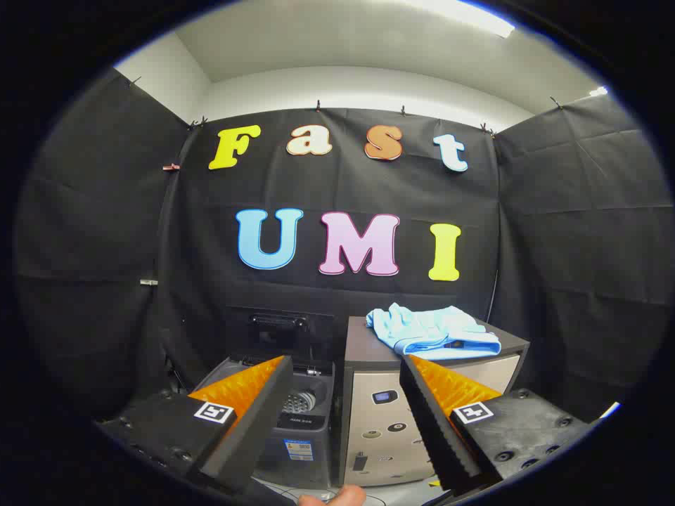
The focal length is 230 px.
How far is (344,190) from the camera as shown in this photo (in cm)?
103.5

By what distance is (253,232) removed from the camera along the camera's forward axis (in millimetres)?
1021

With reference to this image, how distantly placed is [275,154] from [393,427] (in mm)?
1321

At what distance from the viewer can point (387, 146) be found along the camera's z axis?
1053 mm

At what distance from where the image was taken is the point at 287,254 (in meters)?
1.01

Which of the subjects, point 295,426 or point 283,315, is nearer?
point 295,426

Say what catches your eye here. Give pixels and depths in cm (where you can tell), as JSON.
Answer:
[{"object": "light blue garment", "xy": [432, 332], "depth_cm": 40.5}, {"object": "pale floor strip", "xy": [386, 492]}, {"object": "beige cabinet-like appliance", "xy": [386, 414], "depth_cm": 34.2}, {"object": "small dark top-loading washing machine", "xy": [301, 422], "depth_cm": 38.8}]

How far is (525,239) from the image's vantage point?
0.82 m

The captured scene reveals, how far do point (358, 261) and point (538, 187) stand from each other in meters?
0.98

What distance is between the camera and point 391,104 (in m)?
1.10

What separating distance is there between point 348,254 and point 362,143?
66.8cm

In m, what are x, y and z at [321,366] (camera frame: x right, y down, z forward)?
(-0.054, 0.406, 0.639)

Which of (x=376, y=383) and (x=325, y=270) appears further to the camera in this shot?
(x=325, y=270)

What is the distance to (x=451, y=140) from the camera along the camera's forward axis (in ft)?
3.39

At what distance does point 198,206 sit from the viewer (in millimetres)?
1043

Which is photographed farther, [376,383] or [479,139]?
[479,139]

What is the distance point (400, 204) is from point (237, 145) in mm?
968

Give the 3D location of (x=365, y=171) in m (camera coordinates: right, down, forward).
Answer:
(0.129, -0.451, 1.044)
